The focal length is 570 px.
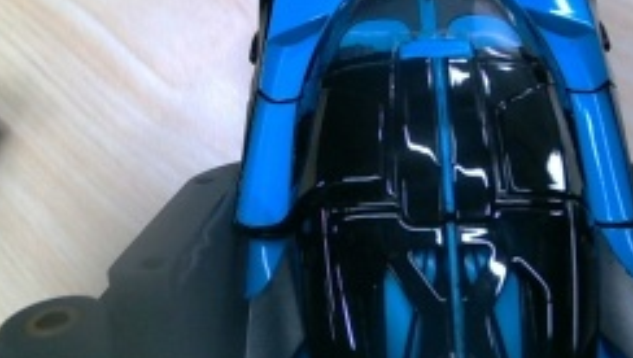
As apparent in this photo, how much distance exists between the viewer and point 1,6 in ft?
0.562

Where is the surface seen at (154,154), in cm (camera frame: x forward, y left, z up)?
(14.1, 3.8, 0.6)

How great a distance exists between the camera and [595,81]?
0.262ft

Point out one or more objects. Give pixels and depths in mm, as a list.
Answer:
- blue toy car [439, 193]: 71 mm

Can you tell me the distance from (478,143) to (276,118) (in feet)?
0.100

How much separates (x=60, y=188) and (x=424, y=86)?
101mm

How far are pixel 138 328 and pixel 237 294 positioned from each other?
0.016m

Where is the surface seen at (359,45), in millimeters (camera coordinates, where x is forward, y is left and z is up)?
(85, -7, 20)

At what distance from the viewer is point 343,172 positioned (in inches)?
3.00

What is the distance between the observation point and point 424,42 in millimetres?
81

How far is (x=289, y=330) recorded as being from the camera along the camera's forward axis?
7.2 centimetres

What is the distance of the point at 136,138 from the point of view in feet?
0.473

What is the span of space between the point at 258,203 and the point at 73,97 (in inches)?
3.67

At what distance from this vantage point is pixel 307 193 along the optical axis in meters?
0.077

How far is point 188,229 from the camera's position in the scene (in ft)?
0.248
